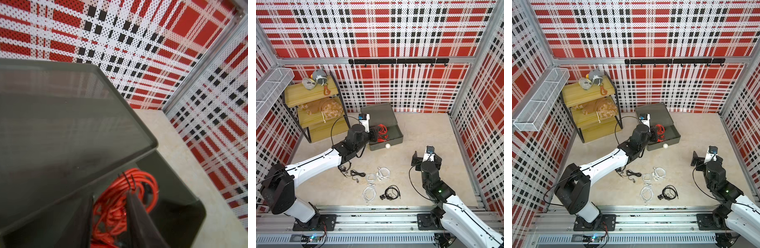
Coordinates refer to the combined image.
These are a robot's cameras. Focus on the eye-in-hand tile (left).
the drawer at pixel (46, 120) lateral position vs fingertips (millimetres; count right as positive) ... -74
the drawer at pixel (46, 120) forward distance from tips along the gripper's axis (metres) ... 0.086
